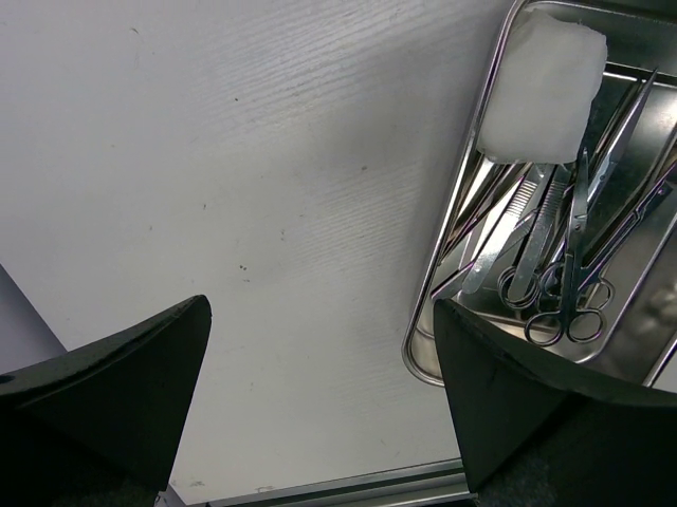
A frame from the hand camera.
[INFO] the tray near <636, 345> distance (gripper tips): 0.233 meters
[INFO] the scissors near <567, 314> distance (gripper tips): 0.208 meters
